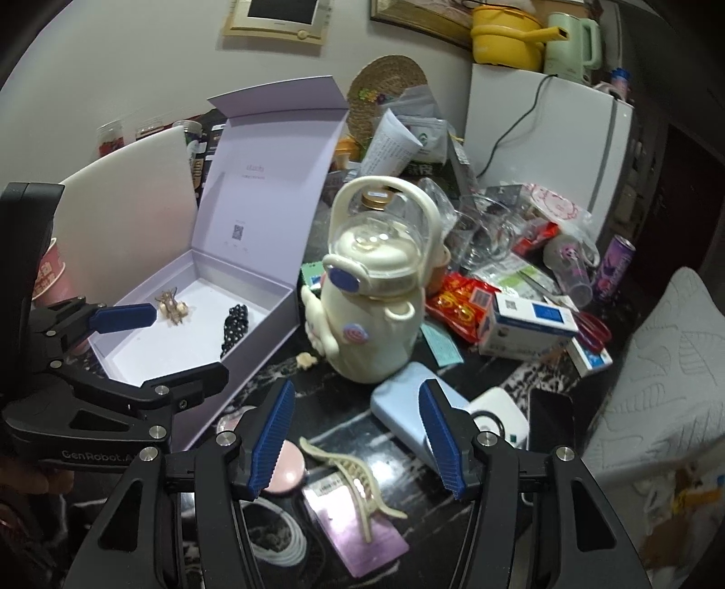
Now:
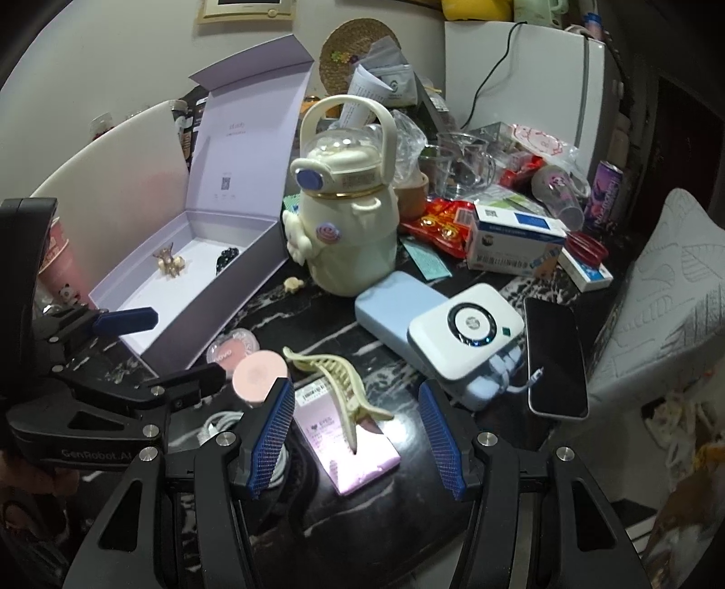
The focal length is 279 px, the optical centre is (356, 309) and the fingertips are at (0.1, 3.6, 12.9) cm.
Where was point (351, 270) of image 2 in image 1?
[372, 365]
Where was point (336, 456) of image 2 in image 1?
[350, 543]
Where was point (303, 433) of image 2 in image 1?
[321, 524]
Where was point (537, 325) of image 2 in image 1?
[538, 419]
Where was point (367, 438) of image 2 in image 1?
[380, 531]
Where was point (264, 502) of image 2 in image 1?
[284, 578]
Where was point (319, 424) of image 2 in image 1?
[336, 517]
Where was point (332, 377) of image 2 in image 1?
[350, 476]
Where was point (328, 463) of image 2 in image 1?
[342, 548]
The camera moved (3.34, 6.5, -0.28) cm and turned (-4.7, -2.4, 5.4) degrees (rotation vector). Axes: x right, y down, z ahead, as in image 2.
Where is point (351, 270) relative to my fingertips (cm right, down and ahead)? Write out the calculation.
Same point in image 1: (372, 365)
Lens distortion: small
Corrected for the turn = (372, 365) rotated by (4.7, 2.4, -5.4) degrees = (388, 339)
Parallax in y = 339 - 270 = 69 px
Pixels from centre = 339 - 309 = 30 px
Depth = (focal length × move down - pixels from centre × move ahead) / parallax = (279 × 6.5 - 30 × (-0.28)) / 69 = (1813.5 - (-8.4)) / 69 = 1821.9 / 69 = 26.4 cm
Right of the camera = (x - centre x) × depth / focal length = (351 - 356) × 26.4 / 279 = -0.5 cm
Down from the camera = (y - centre y) × depth / focal length = (270 - 309) × 26.4 / 279 = -3.7 cm
Offset = (right, down, depth) - fingertips = (-0.5, -3.7, 26.4) - (0.1, 3.6, 12.9) = (-0.6, -7.3, 13.5) cm
Between the fingers? no
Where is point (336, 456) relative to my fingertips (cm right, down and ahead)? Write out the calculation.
Same point in image 1: (350, 543)
Lens distortion: too large to triangulate
Estimated depth ≈ 17.6 cm
Right of the camera ≈ -1.4 cm
Down from the camera ≈ 10.3 cm
Offset = (right, down, depth) - fingertips = (-1.4, 10.3, 17.6) - (0.1, 3.6, 12.9) = (-1.5, 6.7, 4.7) cm
Between the fingers? no
